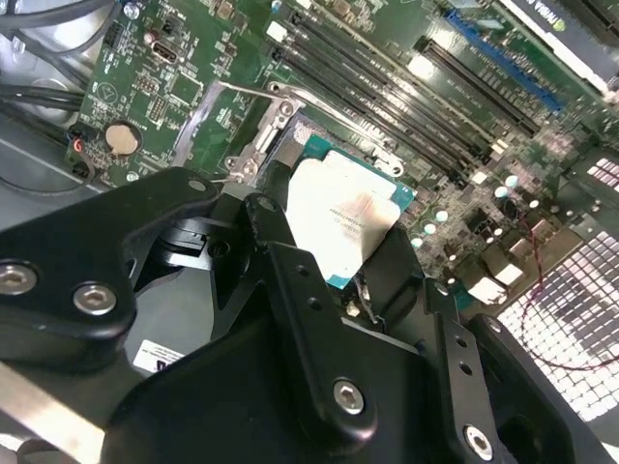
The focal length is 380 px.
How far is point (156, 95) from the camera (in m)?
0.235
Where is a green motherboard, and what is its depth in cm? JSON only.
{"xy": [404, 67], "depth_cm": 22.3}
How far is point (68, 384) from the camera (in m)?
0.056
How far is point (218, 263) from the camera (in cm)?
10.9
